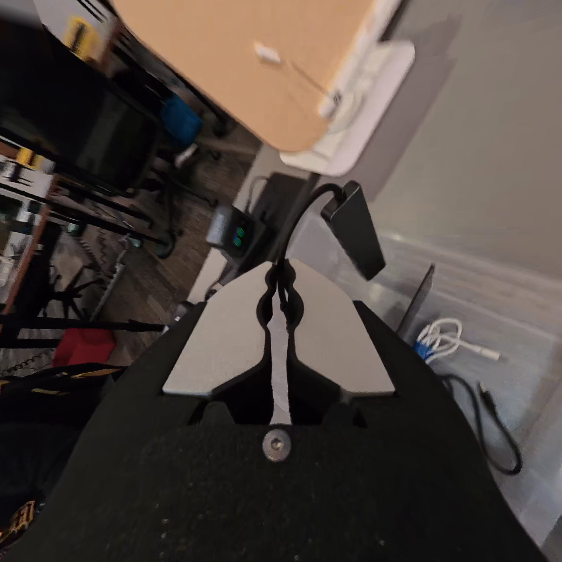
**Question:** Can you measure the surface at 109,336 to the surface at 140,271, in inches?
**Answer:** 24.4 in

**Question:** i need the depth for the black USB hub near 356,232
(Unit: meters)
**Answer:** 0.168 m

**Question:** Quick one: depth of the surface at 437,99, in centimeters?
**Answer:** 33.3 cm

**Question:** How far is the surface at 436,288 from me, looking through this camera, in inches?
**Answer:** 11.4 in

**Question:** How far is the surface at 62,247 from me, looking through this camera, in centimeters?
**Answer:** 335.5 cm

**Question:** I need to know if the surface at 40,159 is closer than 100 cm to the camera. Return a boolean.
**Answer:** false

